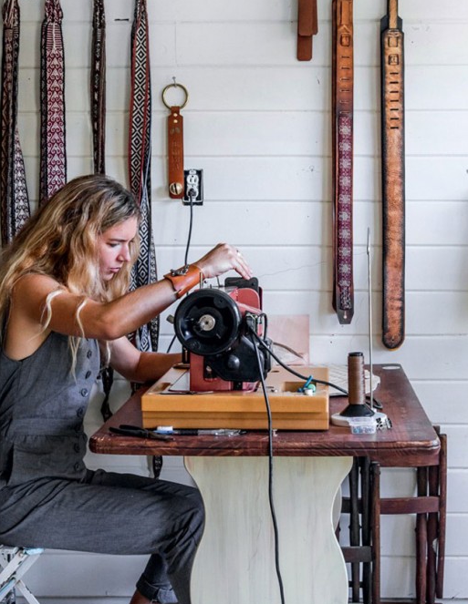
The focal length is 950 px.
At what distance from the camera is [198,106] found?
138 inches

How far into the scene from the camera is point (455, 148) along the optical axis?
348 centimetres

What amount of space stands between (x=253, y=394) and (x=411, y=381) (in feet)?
4.45

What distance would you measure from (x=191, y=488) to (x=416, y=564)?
110 centimetres

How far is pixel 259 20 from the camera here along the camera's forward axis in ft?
11.4

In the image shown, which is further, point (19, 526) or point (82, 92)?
point (82, 92)

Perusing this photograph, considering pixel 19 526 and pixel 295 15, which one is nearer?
pixel 19 526

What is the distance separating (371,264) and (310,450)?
1.46 metres

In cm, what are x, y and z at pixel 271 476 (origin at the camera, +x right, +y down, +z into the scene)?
(9, 42, 226)

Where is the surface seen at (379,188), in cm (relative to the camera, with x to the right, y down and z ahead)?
(53, -42, 349)

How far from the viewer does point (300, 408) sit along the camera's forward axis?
2273 mm

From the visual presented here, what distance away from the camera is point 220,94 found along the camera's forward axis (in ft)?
11.5

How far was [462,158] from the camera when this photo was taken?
11.4ft

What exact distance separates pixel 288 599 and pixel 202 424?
1.74 ft

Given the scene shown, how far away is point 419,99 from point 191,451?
1.84 m

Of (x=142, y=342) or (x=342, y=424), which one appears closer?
(x=342, y=424)

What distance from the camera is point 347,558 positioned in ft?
10.7

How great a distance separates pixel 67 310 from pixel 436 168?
1613 millimetres

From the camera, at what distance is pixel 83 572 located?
360 centimetres

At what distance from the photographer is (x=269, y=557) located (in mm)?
2420

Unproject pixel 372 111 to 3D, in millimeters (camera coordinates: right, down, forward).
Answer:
(506, -695, 3483)
